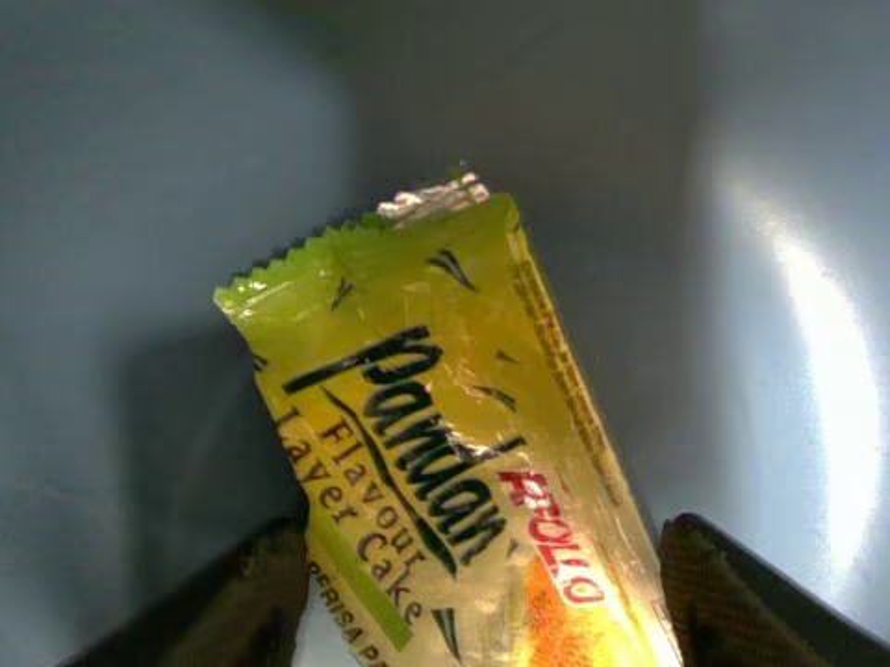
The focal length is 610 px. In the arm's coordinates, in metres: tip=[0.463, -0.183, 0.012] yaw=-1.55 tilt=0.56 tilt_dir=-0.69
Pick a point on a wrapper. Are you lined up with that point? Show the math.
Wrapper: at (484, 566)
Spot straight below the gripper: (473, 547)
Gap right in the picture ≈ -0.002 m
Gap up in the picture ≈ 0.001 m
Picture right, in the arm's axes = (cos(yaw), sin(yaw)) = (cos(-1.55), sin(-1.55)) = (0.021, -1.000)
Picture up, in the arm's axes = (-sin(yaw), cos(yaw)) = (1.000, 0.021)
Move = gap right × picture right + gap up × picture up = -0.002 × (0.021, -1.000) + 0.001 × (1.000, 0.021) = (0.001, 0.002) m
New position = tip + move = (0.463, -0.183) + (0.001, 0.002) = (0.464, -0.181) m
Length of the move = √(0.001² + 0.002²) = 0.002 m
Lined up (within 0.02 m)? 0.002 < 0.02, so yes
